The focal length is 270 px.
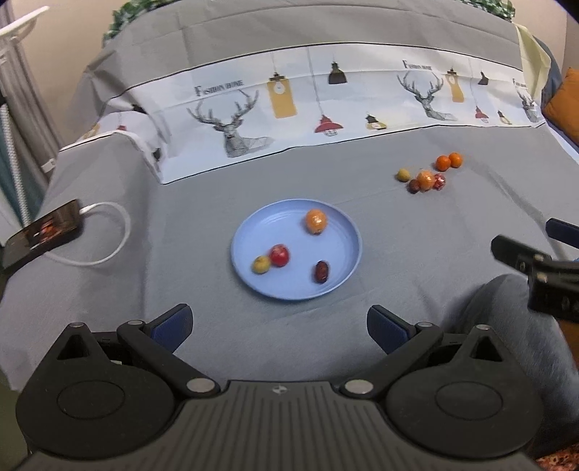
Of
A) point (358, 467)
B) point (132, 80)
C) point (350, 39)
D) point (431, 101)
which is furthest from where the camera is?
point (431, 101)

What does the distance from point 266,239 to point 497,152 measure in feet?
2.296

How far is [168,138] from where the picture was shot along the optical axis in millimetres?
611

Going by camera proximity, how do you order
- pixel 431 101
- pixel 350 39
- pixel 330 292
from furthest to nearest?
pixel 431 101 > pixel 350 39 > pixel 330 292

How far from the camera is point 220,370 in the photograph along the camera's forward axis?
12.49 inches

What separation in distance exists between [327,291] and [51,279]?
1.201 ft

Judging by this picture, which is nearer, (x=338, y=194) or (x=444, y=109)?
(x=338, y=194)

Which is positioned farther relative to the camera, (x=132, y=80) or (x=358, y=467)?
(x=132, y=80)

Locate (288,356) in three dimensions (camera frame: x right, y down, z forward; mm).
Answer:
(8, 147, 323)

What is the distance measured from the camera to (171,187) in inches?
22.69

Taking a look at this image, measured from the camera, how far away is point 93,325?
24.7cm

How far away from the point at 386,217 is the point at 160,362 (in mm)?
453

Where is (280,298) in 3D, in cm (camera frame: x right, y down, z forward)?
(-0.1, 7.6, 35.8)

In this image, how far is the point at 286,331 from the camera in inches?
13.56

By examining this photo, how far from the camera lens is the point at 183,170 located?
0.613 m

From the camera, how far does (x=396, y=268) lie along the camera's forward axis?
38.6 cm

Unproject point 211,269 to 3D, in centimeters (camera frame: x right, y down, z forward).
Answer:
(-11.3, 4.4, 42.0)

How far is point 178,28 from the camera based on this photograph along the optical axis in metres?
0.495

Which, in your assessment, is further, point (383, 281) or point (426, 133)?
point (426, 133)

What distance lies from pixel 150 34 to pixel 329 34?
0.480m

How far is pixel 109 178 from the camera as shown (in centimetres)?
38.2

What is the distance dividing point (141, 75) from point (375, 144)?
0.627 m

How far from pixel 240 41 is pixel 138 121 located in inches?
12.99
